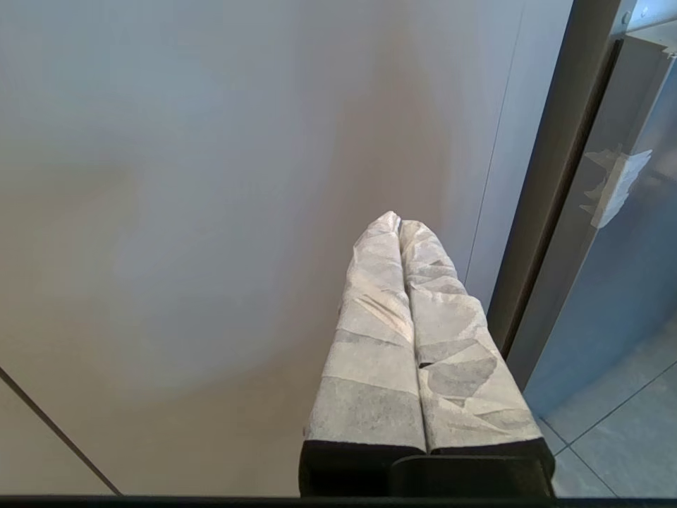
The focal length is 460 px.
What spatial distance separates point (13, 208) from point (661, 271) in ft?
2.898

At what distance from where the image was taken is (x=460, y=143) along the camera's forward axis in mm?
429

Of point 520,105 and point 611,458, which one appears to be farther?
point 611,458

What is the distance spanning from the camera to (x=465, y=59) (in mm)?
373

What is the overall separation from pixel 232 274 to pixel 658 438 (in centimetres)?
99.2

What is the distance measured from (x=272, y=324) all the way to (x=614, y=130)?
39.5 cm

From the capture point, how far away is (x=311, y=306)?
1.478ft

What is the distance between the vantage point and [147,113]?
27.1 centimetres

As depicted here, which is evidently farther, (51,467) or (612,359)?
(612,359)

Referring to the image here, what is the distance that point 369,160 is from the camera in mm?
380

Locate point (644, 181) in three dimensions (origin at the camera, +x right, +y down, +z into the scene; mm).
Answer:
(343, -81, 496)

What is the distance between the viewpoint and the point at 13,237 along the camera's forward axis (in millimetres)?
275

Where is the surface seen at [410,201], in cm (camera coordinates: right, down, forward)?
(7.0, -5.1, 43.9)

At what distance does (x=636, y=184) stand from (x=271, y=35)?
426mm

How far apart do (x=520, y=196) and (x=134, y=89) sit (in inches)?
18.80

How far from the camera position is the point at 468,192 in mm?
480

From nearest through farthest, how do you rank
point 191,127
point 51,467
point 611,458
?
point 191,127
point 51,467
point 611,458

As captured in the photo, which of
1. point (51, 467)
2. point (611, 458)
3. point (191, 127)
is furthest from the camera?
point (611, 458)

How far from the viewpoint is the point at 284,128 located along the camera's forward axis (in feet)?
1.058

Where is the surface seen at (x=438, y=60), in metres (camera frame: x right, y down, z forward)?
(0.079, -0.152, 0.358)

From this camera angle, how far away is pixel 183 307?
370 mm

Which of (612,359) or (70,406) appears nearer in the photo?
(70,406)

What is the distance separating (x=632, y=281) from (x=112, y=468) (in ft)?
2.415
